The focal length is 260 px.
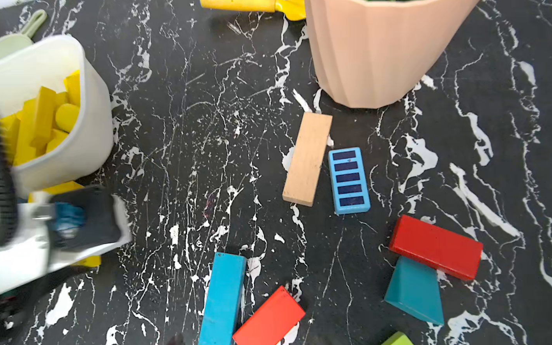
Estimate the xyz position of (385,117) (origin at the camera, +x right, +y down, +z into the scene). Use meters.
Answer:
(0.110, -0.051, 0.290)

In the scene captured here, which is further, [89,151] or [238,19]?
[238,19]

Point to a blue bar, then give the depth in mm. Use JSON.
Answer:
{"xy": [220, 310], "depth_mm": 219}

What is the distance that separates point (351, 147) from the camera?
0.281 metres

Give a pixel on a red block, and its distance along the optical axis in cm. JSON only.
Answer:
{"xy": [269, 327], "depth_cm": 21.1}

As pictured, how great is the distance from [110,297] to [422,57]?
35.1cm

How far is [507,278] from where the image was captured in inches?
8.78

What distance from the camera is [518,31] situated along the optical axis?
30.9 cm

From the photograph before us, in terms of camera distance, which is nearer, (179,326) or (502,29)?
(179,326)

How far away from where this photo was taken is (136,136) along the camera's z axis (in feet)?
1.046

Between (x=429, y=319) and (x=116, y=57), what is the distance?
1.521ft

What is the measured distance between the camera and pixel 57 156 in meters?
0.241

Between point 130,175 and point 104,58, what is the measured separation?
195 millimetres

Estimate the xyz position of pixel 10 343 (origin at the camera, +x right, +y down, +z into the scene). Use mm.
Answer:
(-287, 171, 239)

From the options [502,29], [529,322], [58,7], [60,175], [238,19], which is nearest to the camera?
[529,322]

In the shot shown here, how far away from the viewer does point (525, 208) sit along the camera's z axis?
24.2 centimetres

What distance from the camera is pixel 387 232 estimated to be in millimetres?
246

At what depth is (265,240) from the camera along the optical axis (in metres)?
0.254

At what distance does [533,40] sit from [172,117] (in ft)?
1.273
